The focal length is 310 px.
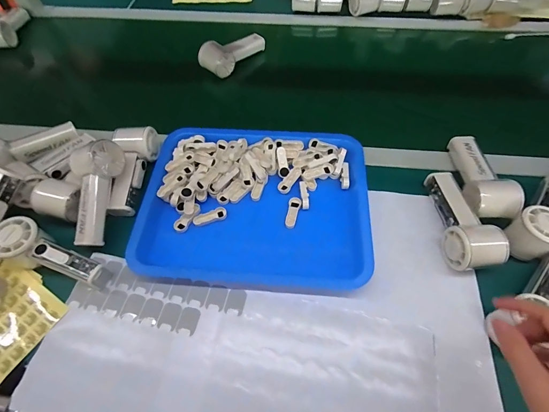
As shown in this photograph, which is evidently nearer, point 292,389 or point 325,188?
point 292,389

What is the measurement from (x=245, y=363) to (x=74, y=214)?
32.4 cm

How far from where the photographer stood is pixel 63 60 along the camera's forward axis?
1.045 meters

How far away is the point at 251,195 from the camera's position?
489 mm

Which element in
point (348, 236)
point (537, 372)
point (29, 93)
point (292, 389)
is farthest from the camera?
point (29, 93)

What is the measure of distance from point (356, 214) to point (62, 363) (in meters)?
0.427

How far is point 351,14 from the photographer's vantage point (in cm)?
78.5

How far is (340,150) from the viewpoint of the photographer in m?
0.510

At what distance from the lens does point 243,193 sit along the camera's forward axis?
0.492 m

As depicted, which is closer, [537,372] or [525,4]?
[537,372]

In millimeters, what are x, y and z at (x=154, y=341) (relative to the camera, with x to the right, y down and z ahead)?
(-151, 171, 390)

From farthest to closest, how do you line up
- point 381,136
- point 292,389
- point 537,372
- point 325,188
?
1. point 381,136
2. point 325,188
3. point 292,389
4. point 537,372

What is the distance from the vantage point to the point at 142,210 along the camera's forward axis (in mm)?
455

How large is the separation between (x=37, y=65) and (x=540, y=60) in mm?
1572

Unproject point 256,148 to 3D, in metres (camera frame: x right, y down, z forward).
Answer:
(-0.030, -0.097, 0.522)

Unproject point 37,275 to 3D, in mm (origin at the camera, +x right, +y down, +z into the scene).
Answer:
(-338, 99, 440)

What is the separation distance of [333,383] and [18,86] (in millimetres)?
1156

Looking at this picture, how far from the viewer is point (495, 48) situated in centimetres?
94.5

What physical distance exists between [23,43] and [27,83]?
21.6cm

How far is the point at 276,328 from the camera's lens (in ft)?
1.275

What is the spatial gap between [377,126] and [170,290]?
0.582m

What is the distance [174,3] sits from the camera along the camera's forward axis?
85.3 centimetres

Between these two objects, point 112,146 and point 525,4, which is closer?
point 112,146
